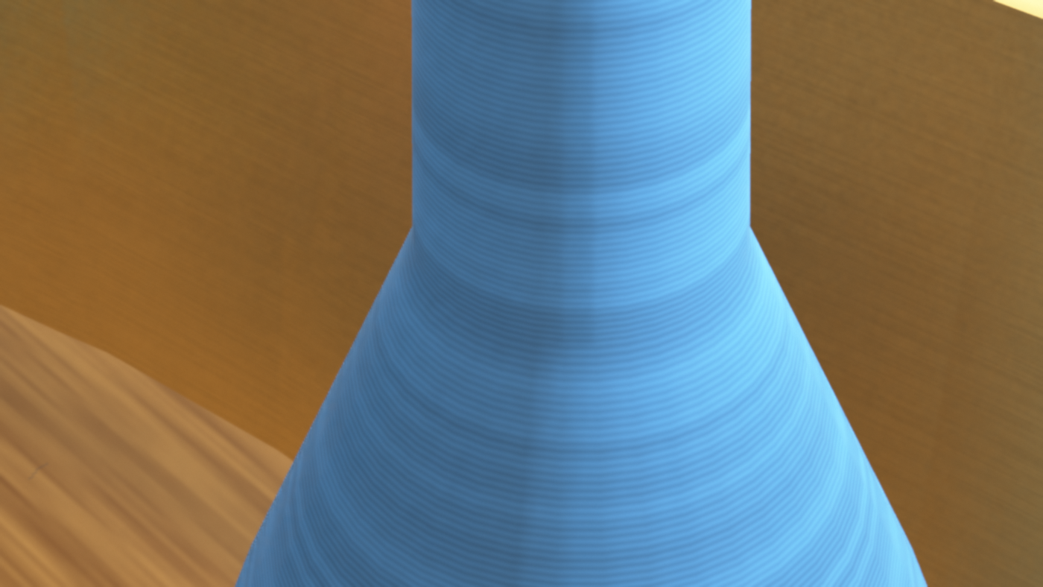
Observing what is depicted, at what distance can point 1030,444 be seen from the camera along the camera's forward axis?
1.194 feet

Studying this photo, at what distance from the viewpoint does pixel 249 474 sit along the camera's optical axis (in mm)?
556

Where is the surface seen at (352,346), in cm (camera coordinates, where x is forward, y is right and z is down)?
(24.9, -1.7, 0.5)

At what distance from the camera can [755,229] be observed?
0.380m

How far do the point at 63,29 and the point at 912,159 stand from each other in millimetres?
190

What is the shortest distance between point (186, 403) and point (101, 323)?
0.205ft

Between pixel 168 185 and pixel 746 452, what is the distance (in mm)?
264

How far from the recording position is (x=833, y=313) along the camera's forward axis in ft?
1.238

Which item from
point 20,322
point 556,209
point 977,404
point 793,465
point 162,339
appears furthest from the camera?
point 20,322

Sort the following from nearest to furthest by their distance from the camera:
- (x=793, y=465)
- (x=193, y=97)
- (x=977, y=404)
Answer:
(x=793, y=465) → (x=977, y=404) → (x=193, y=97)

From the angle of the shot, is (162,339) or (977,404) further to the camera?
(162,339)

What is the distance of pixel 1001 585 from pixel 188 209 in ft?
0.587

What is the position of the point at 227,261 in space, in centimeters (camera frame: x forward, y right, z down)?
(47.5, -5.7, -0.6)

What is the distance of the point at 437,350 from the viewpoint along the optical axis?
22.7 centimetres

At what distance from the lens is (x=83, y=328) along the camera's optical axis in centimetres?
52.1

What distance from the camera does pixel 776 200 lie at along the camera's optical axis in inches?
14.72

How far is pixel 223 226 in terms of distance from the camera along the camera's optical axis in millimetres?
470

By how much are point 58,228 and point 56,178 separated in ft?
0.043

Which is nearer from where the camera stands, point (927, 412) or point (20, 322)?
point (927, 412)

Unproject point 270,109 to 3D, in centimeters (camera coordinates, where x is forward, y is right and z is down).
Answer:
(44.3, -4.5, -3.3)

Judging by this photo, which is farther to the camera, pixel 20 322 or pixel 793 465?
pixel 20 322

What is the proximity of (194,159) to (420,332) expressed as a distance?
0.801ft

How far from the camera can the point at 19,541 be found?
0.540 m
